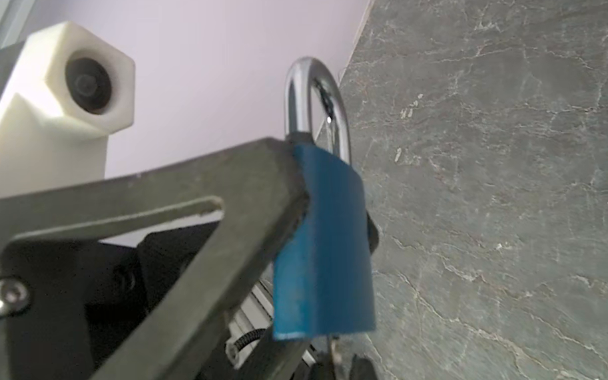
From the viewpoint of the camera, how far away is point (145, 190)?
0.322 ft

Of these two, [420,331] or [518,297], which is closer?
[518,297]

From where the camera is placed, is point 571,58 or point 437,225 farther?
point 437,225

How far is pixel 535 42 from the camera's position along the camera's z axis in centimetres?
40.2

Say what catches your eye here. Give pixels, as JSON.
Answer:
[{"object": "key", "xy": [334, 349]}]

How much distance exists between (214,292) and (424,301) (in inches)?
15.10

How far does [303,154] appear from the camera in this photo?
0.094 m

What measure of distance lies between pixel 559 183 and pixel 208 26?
0.441m

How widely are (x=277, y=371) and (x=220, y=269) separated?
4.3 centimetres

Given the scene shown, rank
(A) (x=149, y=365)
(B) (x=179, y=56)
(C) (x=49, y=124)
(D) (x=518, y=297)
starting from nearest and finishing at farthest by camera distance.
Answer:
1. (A) (x=149, y=365)
2. (C) (x=49, y=124)
3. (D) (x=518, y=297)
4. (B) (x=179, y=56)

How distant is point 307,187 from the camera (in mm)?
92

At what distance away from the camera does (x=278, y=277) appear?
91 millimetres

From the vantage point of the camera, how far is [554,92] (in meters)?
0.377

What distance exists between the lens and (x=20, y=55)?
154mm

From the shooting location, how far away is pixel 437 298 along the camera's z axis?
42.6 centimetres

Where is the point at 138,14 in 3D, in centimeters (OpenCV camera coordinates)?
(-19.6, -19.9, 53.3)

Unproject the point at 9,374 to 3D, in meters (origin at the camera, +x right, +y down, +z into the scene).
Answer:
(-0.054, 0.031, 0.091)

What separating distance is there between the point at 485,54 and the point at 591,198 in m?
0.181
